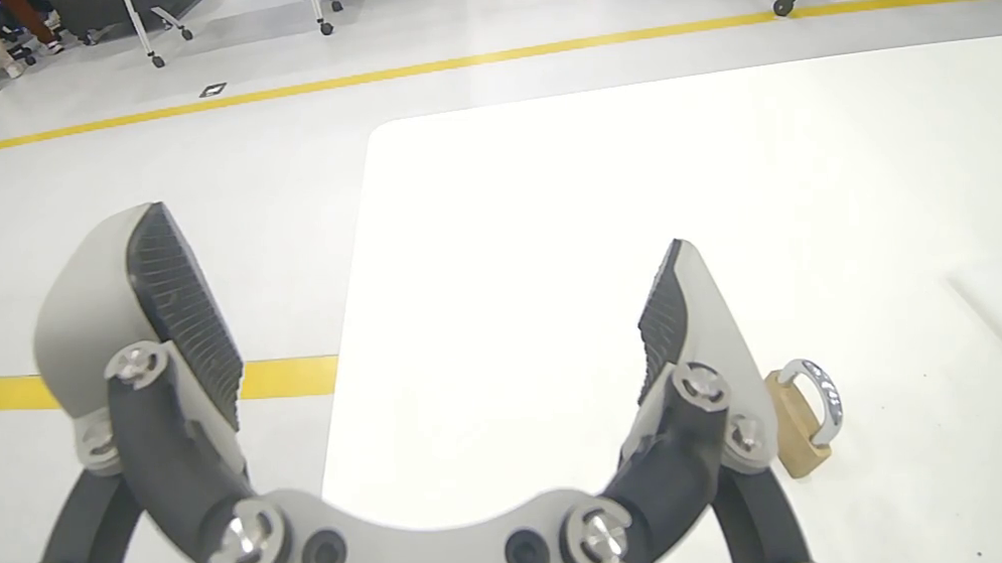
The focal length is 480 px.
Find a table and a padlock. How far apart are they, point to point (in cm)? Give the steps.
Table: pixel (618, 195), depth ≈ 39.4 cm
Padlock: pixel (802, 421), depth ≈ 24.3 cm
Gap across the image ≈ 13.3 cm
Depth gap = 39.4 - 24.3 = 15.1 cm
Total distance = √(gap across the image² + depth gap²) = √(13.3² + 15.1²) = 20.1 cm
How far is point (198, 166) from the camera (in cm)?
187.4
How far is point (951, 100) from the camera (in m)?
0.403
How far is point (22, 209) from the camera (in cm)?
189.5
